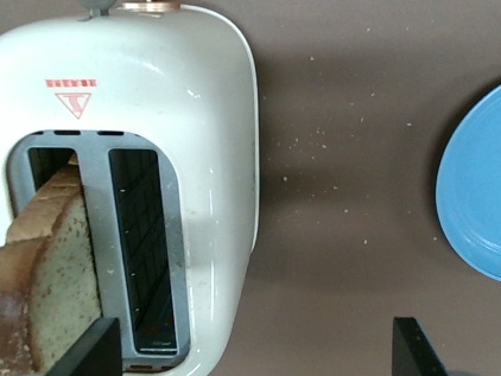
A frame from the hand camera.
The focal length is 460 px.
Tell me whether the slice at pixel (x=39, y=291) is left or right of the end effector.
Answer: left
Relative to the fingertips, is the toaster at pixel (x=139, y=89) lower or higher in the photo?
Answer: higher
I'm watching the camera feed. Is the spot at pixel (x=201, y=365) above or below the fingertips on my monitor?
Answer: below
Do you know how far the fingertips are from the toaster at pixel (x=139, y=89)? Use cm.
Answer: 12.1 centimeters
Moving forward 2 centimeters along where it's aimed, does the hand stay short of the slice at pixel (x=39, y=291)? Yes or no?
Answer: yes
